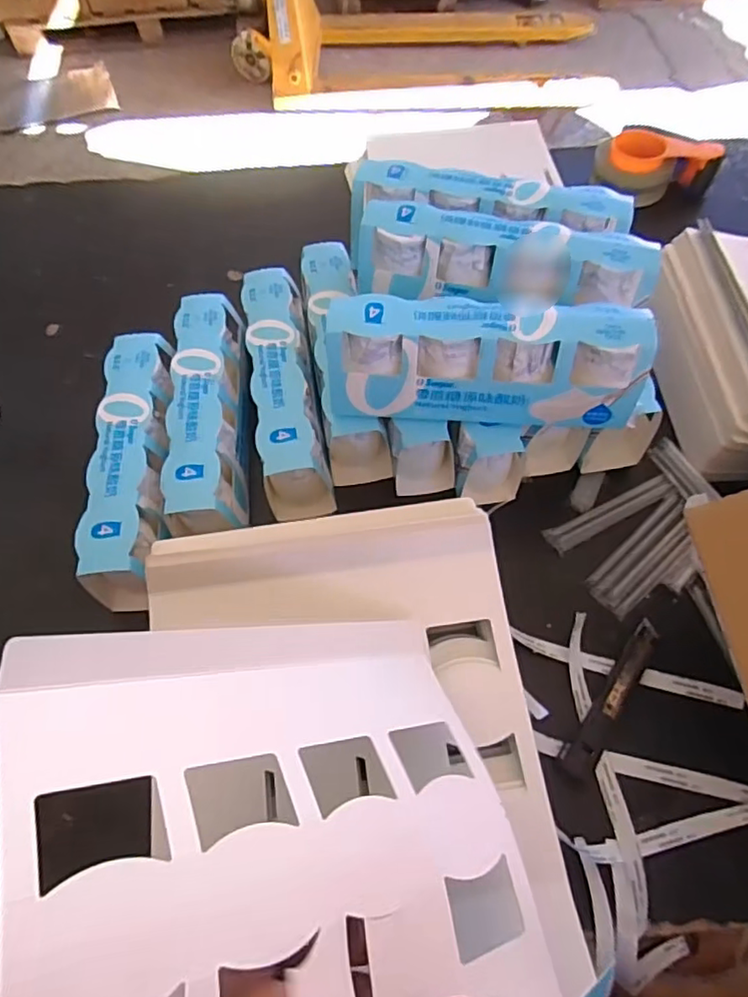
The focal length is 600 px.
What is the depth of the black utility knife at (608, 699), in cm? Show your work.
Edge pixels: (655, 630), (569, 775)
Actual size parallel to the image plane ≈ 15.1 cm
Apparent size = √((655 - 569)² + (775 - 630)²) = 169 px
Depth = focal length · actual size / apparent size = 600 · 15.1 / 169 = 53.6 cm
